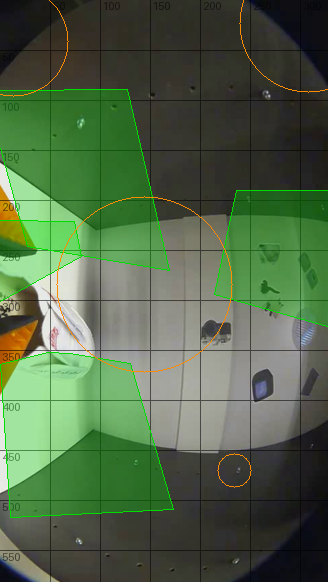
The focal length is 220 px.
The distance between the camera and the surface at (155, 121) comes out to 14 centimetres.
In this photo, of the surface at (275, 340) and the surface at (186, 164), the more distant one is the surface at (275, 340).
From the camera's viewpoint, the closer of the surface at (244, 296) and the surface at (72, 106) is the surface at (72, 106).
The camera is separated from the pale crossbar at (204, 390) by 28 centimetres.
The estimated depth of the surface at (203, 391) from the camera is 28 centimetres.
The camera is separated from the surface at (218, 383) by 28 centimetres.
